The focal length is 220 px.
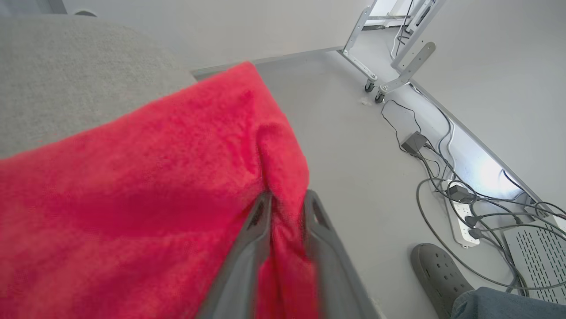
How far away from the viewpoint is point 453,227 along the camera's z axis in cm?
59.6

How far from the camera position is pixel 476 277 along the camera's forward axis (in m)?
0.530

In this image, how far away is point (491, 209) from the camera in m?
0.671

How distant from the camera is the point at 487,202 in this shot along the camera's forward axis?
26.83 inches

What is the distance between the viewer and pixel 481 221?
63.0cm

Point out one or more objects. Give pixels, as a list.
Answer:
- red garment (133,186)

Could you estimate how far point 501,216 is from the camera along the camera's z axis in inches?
25.88

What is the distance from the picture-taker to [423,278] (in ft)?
1.562

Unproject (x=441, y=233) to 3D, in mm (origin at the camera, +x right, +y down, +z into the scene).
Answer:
(436, 206, 584)

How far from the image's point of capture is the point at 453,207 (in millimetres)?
634
